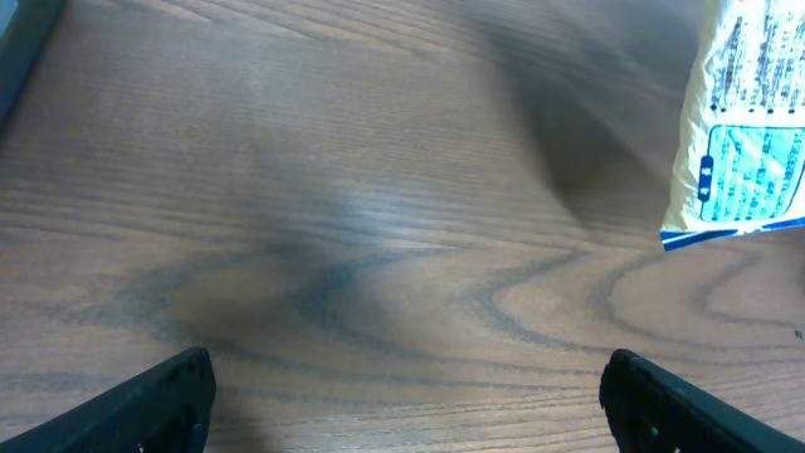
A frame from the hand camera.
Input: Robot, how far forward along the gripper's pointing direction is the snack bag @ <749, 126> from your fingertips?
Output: Approximately 14.0 cm.
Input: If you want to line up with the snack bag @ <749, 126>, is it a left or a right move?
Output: Right.
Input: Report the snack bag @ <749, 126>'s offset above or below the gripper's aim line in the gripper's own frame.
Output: Up by 2.7 cm.
